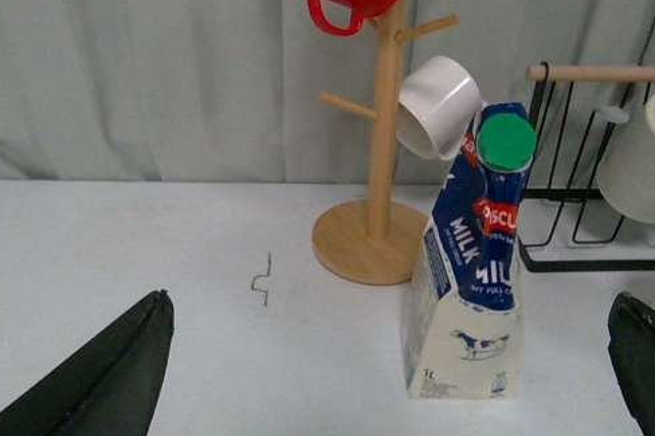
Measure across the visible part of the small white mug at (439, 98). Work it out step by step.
Actual size ≈ 9.2 cm
Edge pixels: (412, 152), (458, 63)
Apparent size = √((458 − 412)² + (152 − 63)²) = 100 px
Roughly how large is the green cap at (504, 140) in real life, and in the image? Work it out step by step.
Actual size ≈ 3.0 cm
Edge pixels: (480, 134), (534, 148)
Apparent size = √((534 − 480)² + (148 − 134)²) = 56 px
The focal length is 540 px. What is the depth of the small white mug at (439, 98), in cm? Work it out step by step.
Distance from the camera = focal length × actual size / apparent size = 540 × 9.2 / 100 = 49.7 cm
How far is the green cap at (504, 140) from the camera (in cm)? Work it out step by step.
Distance from the camera = focal length × actual size / apparent size = 540 × 3.0 / 56 = 28.9 cm
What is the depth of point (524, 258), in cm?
51.0
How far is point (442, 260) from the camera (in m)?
0.350
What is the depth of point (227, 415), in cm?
36.8
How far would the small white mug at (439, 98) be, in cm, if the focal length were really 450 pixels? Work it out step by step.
Distance from the camera = focal length × actual size / apparent size = 450 × 9.2 / 100 = 41.4 cm
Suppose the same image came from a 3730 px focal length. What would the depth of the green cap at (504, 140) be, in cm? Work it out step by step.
Distance from the camera = focal length × actual size / apparent size = 3730 × 3.0 / 56 = 199.8 cm
